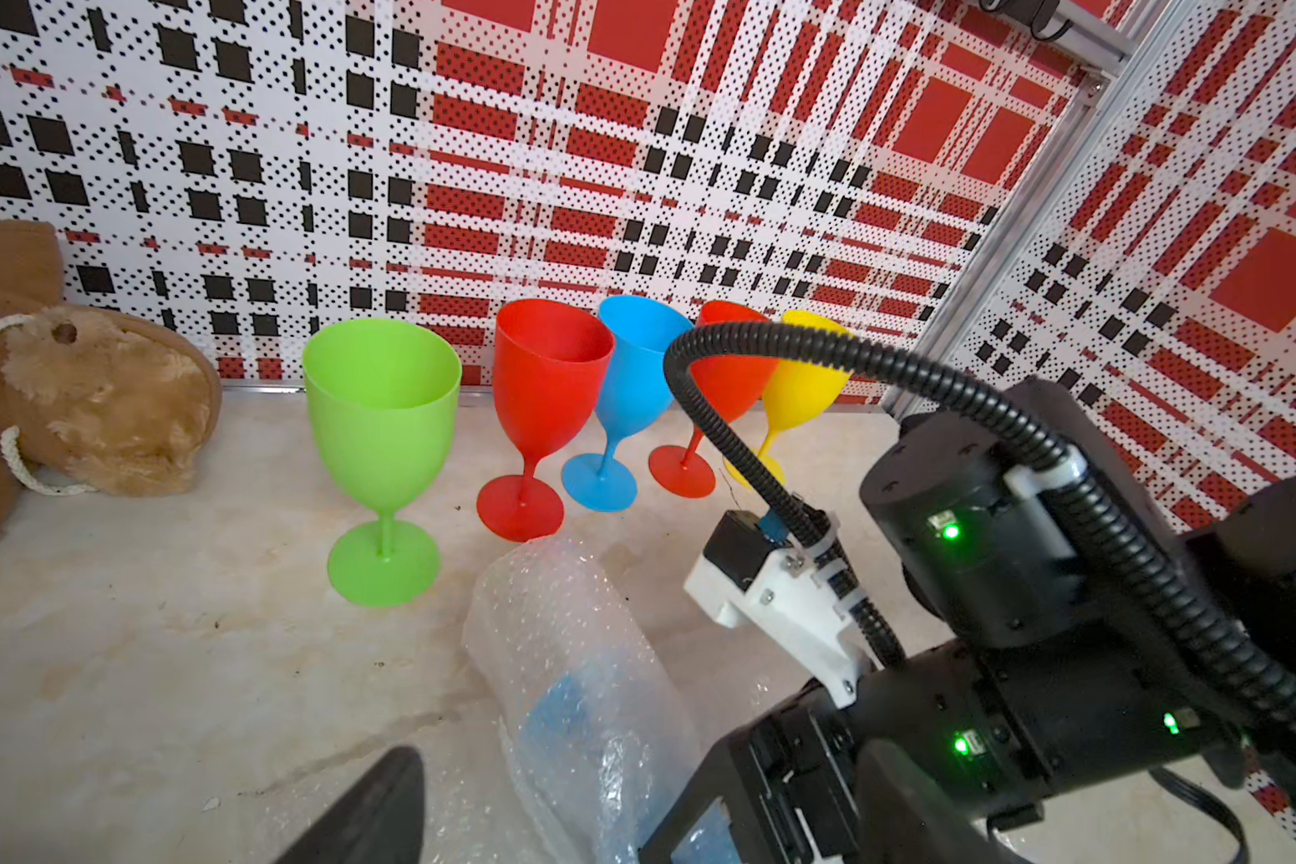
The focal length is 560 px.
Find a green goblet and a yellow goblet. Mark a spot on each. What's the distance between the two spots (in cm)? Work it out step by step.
Green goblet: pixel (380, 368), depth ≈ 34.9 cm
Yellow goblet: pixel (804, 388), depth ≈ 53.7 cm
Offset across the image ≈ 31.8 cm
Depth offset = 53.7 − 34.9 = 18.8 cm
Total distance = √(offset across the image² + depth offset²) = √(31.8² + 18.8²) = 36.9 cm
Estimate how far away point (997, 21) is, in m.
0.56
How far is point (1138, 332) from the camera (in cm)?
63.0
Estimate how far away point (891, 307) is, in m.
0.79
